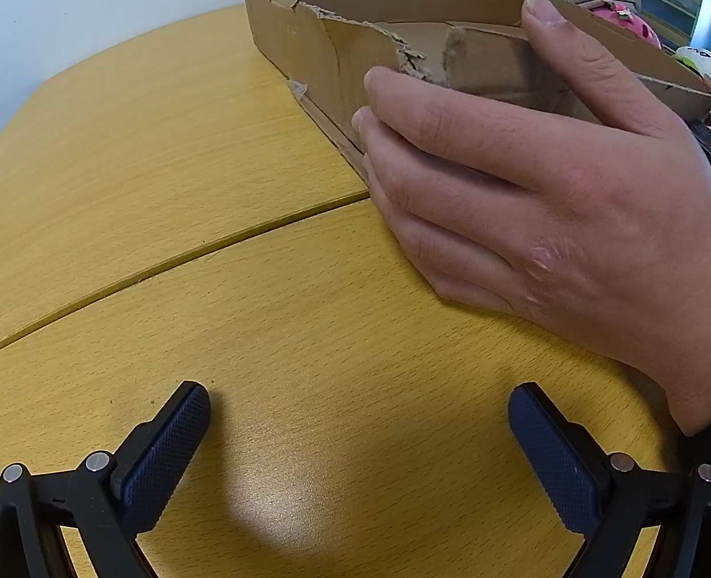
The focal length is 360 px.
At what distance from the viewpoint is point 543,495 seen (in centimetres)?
9.9

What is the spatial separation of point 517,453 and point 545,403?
0.029m

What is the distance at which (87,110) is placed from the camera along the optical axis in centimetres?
29.0

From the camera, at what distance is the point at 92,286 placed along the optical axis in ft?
0.491

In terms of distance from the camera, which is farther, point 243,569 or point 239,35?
point 239,35

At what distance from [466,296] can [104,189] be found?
236mm

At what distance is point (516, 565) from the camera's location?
0.085 m

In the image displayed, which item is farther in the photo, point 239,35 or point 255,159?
point 239,35

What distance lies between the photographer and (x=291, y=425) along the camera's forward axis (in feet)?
0.380

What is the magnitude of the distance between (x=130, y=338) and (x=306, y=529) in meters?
0.107

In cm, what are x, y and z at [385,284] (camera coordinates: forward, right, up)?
(14.9, 1.3, 0.2)

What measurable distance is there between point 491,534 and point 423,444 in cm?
4.2

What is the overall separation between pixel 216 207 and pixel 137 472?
0.145 metres

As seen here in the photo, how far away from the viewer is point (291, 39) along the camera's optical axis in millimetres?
195

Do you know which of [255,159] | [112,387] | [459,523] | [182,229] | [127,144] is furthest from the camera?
[127,144]

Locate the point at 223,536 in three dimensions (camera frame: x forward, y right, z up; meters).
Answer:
(0.093, -0.045, -0.084)

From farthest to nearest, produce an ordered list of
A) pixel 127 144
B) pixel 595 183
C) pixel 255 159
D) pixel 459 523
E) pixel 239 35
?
pixel 239 35 → pixel 127 144 → pixel 255 159 → pixel 459 523 → pixel 595 183

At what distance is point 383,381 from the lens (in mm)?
125

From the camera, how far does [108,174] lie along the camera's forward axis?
0.672 ft

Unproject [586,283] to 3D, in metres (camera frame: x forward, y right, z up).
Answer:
(0.085, 0.065, 0.001)

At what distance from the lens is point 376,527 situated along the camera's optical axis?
97mm

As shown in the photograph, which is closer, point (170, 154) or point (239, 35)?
point (170, 154)

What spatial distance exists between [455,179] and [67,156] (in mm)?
333
